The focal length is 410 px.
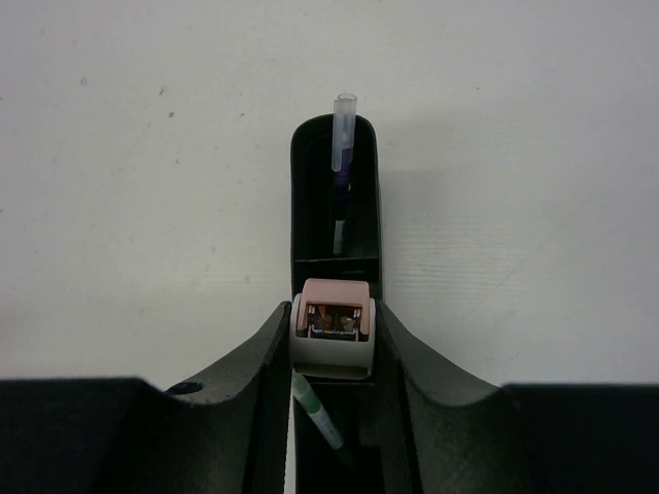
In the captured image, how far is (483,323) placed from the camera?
0.996 ft

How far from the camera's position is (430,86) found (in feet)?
1.100

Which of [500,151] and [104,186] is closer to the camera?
[500,151]

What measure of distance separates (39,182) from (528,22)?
0.470 m

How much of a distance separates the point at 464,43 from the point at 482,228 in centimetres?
15.8

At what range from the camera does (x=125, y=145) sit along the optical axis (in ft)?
1.250

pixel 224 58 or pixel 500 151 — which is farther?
pixel 224 58

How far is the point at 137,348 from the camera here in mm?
352

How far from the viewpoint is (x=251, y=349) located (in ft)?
0.318

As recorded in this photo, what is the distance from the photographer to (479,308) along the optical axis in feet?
1.002

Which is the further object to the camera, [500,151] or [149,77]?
[149,77]

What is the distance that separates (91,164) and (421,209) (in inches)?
12.36

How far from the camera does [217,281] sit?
0.346 meters

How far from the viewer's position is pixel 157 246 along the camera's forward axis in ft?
1.184

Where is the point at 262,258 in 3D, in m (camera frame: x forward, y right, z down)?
(0.342, -0.064, 0.005)

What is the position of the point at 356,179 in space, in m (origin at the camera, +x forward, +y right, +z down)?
(0.259, 0.012, -0.047)

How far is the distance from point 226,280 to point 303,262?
13.6 centimetres

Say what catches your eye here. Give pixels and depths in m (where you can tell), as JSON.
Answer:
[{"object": "clear-capped pen", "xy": [342, 144]}, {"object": "black tray", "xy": [306, 220], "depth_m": 0.249}, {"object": "white table", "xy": [145, 154], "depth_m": 0.376}, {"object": "green-and-white pen", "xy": [314, 411]}]
